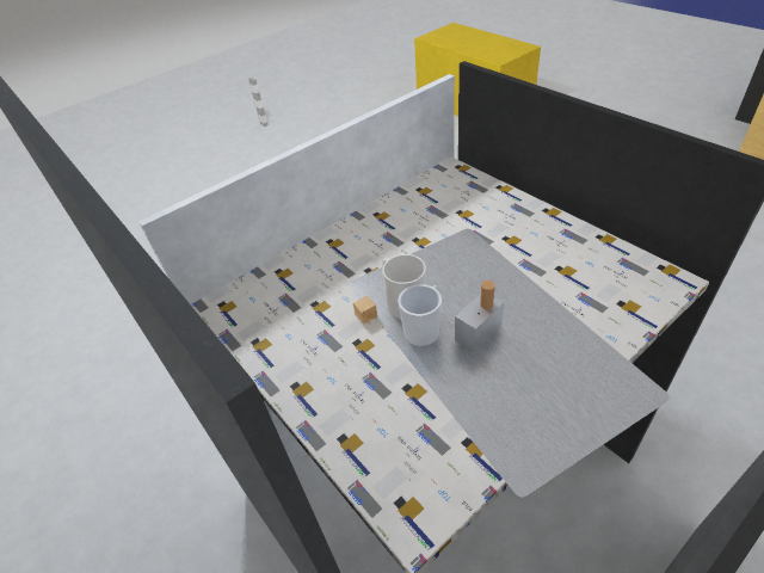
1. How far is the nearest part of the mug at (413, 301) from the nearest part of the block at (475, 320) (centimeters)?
3.0
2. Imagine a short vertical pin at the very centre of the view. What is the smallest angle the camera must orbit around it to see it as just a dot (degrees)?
46
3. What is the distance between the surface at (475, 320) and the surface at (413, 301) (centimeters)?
14.0
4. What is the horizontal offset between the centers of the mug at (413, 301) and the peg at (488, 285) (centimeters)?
13.3
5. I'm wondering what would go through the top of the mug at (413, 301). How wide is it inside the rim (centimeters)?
7.7
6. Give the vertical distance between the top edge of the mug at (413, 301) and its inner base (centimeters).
9.8
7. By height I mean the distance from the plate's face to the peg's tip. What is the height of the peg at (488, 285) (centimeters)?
5.5
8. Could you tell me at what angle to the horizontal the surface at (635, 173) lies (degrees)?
90
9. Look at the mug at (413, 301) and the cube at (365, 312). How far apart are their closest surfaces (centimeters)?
6.9
